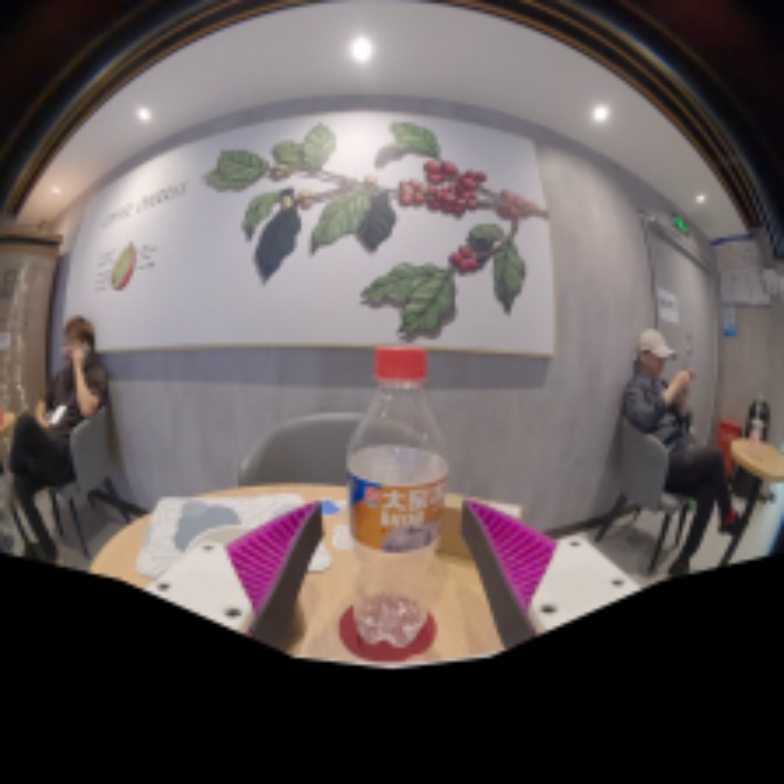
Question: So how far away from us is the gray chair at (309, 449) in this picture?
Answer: About 108.0cm.

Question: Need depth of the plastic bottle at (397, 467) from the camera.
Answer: It's 15.8cm away.

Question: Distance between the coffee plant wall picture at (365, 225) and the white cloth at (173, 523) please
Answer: The distance is about 120.4cm.

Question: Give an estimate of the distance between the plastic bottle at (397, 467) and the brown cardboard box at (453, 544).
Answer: approx 24.5cm

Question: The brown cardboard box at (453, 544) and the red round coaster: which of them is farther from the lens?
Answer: My answer is the brown cardboard box.

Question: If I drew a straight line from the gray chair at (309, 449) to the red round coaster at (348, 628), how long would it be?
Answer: Roughly 90.5cm in a straight line.

